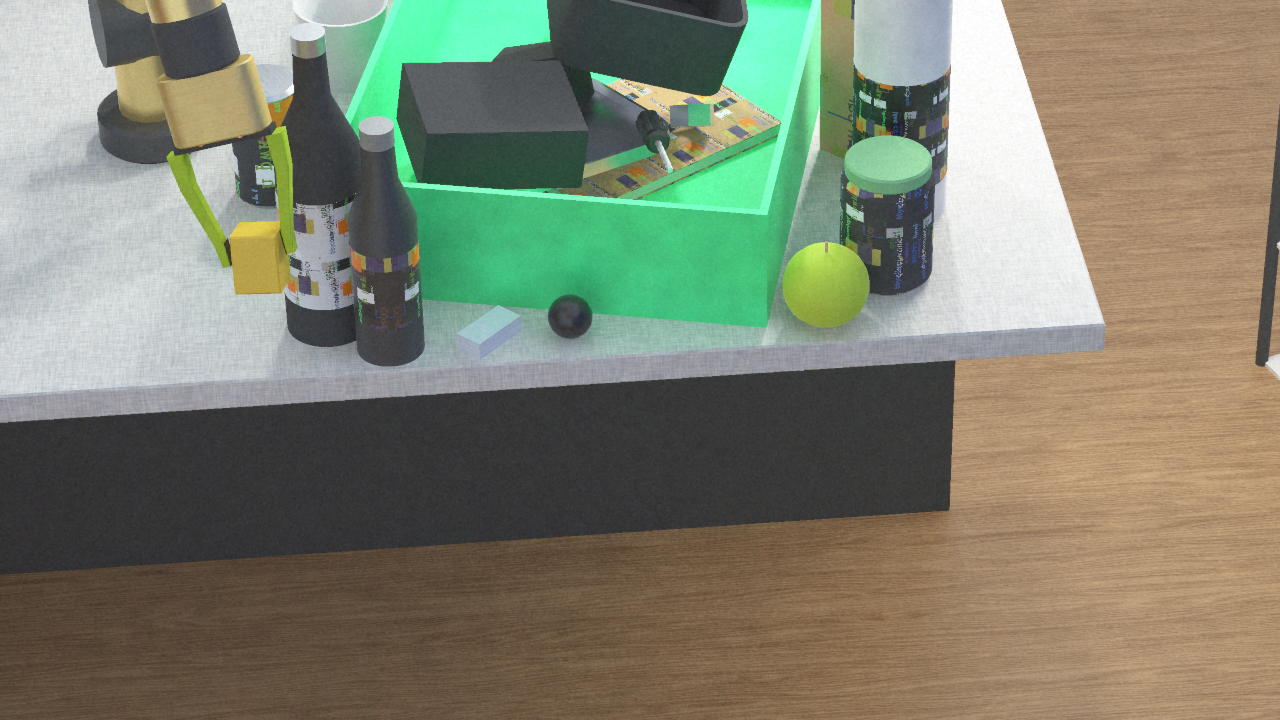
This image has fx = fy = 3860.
I'd like to know which is nearer the camera: the spot at (148, 441) or the block seen at (489, 332). Answer: I'd say the block seen at (489, 332).
Looking at this photo, is the screwdriver seen at (654, 135) farther from the camera than the spot at (290, 474)? Answer: no
Tell me how far into the scene the cup seen at (345, 35) sits, measured from the camera. Answer: Roughly 3.70 meters from the viewpoint.
The nut seen at (691, 115) — depth? Answer: Looks like 3.62 meters.
Given the spot at (699, 238) and the spot at (605, 390), return the one closer to the camera. Answer: The closer one is the spot at (699, 238).
